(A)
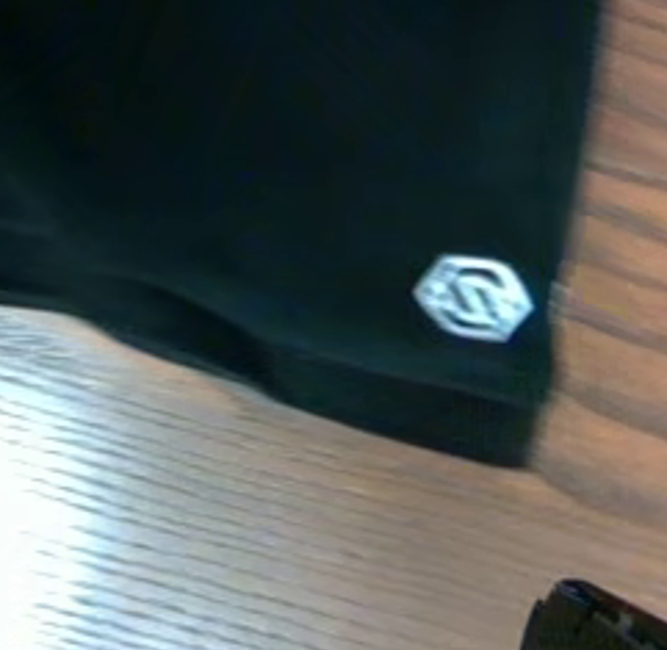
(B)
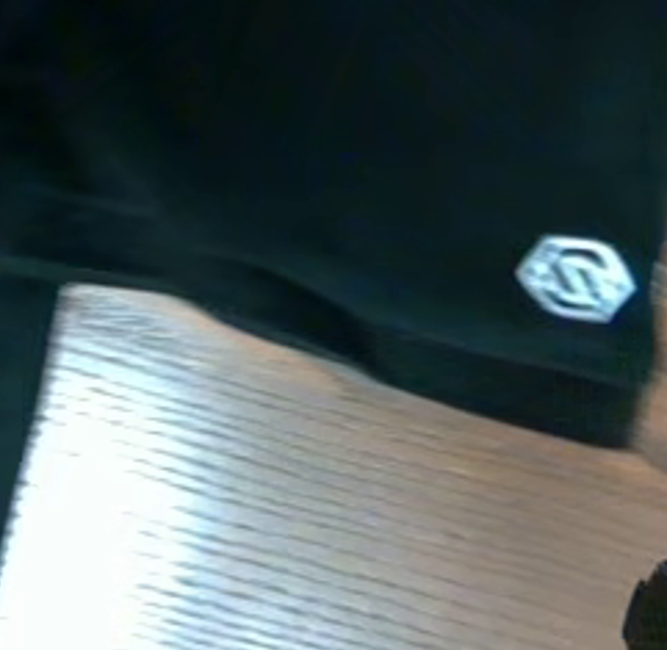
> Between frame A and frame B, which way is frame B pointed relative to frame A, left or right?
Left.
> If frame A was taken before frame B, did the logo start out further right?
No.
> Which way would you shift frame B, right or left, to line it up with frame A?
Left.
